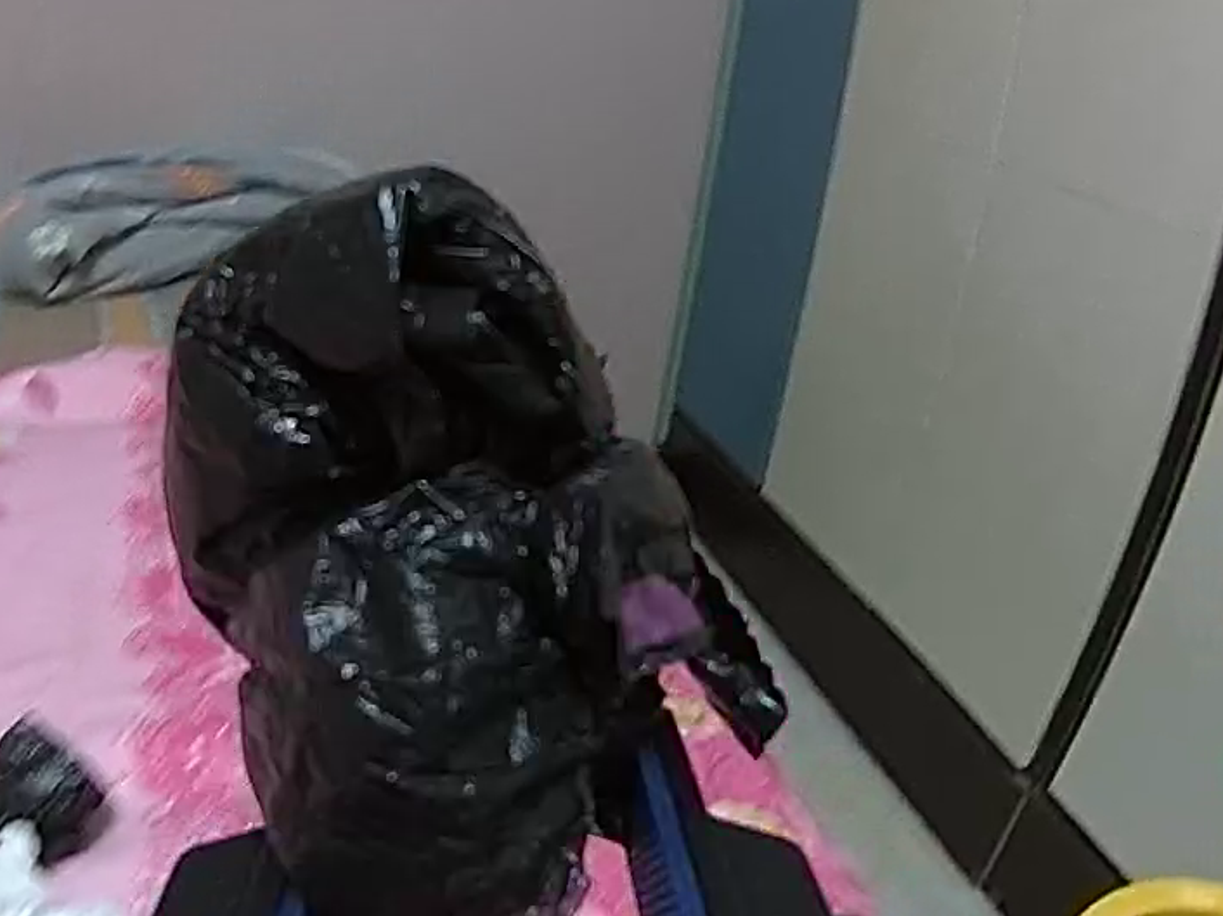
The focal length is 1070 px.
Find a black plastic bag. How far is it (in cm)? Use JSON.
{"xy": [411, 504], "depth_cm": 9.1}
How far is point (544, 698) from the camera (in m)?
0.091
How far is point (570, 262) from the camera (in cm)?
189.8
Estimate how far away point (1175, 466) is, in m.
0.919
